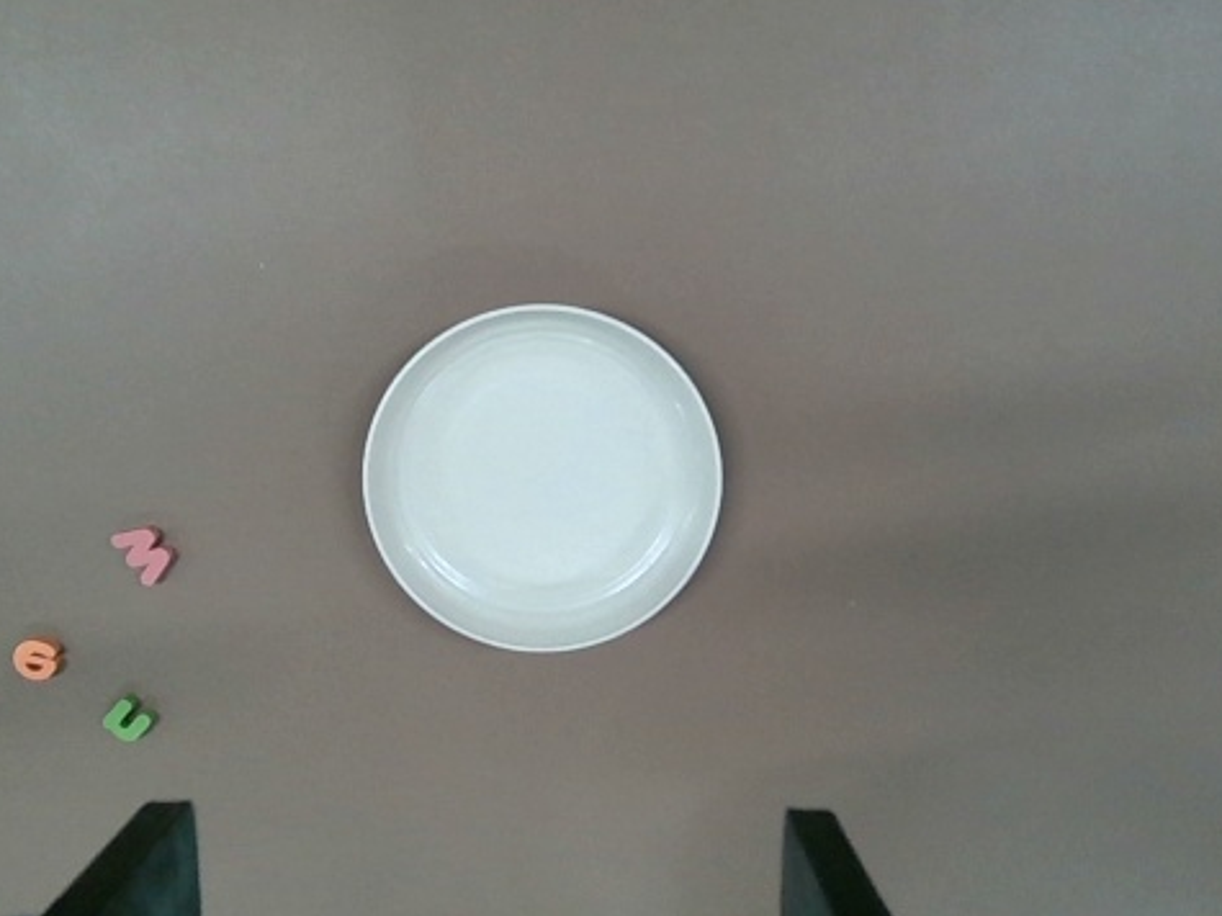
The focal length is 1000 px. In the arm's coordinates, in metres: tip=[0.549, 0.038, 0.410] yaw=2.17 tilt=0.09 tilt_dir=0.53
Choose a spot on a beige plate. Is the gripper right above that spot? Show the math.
Beige plate: pixel (544, 477)
Where the gripper would land: (542, 426)
Offset right in the image ≈ 0.001 m
Offset up in the image ≈ -0.029 m
Image right, in the arm's axes = (cos(yaw), sin(yaw)) = (cos(2.17), sin(2.17)) = (-0.564, 0.826)
Image up, in the arm's axes = (-sin(yaw), cos(yaw)) = (-0.826, -0.564)
Move = offset right × image right + offset up × image up = 0.001 × (-0.564, 0.826) + (-0.029) × (-0.826, -0.564) = (0.023, 0.017) m
New position = tip + move = (0.549, 0.038) + (0.023, 0.017) = (0.572, 0.055) m
Distance to move = √(0.023² + 0.017²) = 0.029 m
Lined up (within 0.02 m)? 0.029 ≥ 0.02, so no
